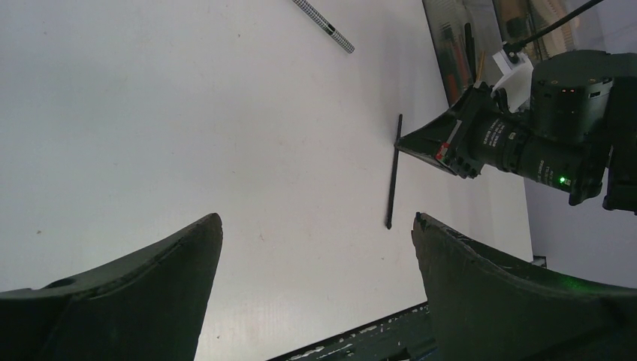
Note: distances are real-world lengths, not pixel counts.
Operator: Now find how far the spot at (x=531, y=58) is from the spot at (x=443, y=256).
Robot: roughly 612 millimeters
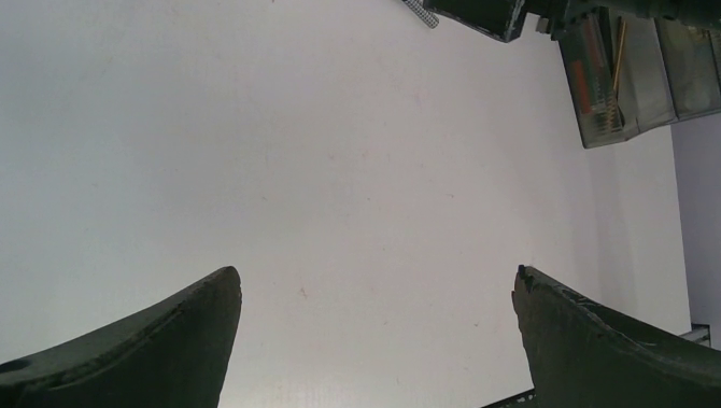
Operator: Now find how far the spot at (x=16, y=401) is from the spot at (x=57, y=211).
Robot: roughly 192 millimeters
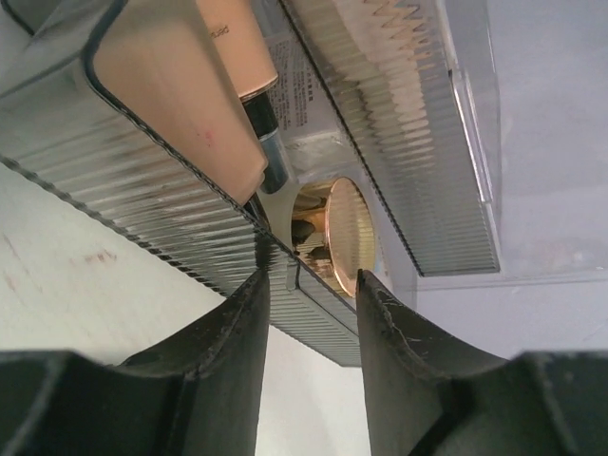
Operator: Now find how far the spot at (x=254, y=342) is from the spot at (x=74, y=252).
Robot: roughly 99 millimeters
